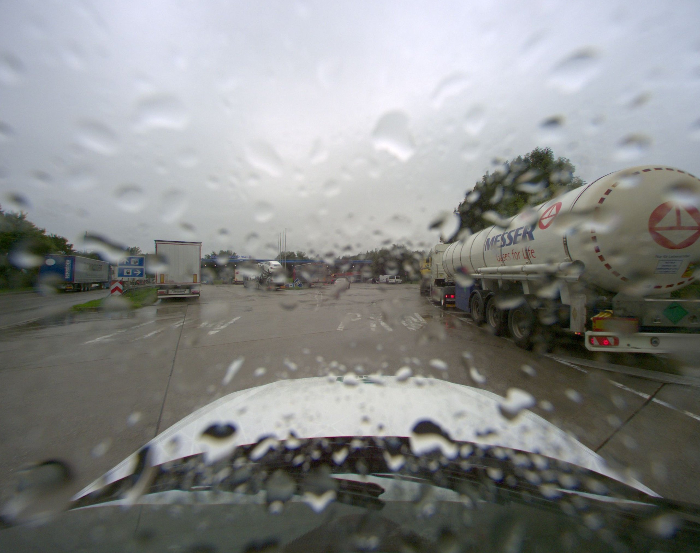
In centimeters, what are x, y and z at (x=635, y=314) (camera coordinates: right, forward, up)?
(414, 378, -55)

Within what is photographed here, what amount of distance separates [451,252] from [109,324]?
1917 cm

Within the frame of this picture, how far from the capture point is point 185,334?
725cm

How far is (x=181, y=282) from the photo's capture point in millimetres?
17790

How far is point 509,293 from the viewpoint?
636cm

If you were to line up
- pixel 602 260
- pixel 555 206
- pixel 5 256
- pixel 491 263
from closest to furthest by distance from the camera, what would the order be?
pixel 602 260 → pixel 555 206 → pixel 491 263 → pixel 5 256

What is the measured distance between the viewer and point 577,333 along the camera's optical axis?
3841 millimetres

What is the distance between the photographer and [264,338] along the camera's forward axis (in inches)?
260

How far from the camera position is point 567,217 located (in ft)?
14.4

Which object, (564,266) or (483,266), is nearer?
(564,266)

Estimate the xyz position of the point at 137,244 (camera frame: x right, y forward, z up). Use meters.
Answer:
(-13.11, 16.50, 1.93)

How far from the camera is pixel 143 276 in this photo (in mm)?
19239

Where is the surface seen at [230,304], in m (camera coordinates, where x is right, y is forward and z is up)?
(-7.13, 15.86, -1.63)

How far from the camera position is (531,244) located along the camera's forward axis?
17.8 feet

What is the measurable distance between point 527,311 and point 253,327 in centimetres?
711

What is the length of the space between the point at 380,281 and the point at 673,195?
200ft

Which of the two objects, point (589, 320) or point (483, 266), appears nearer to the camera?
point (589, 320)

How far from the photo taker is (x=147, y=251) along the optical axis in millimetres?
16786

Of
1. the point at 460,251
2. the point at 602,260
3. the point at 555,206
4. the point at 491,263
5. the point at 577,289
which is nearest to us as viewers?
the point at 602,260

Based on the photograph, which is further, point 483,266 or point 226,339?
point 483,266

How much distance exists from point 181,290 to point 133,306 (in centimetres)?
369

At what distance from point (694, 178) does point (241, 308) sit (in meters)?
14.4

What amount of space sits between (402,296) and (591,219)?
55.1 feet
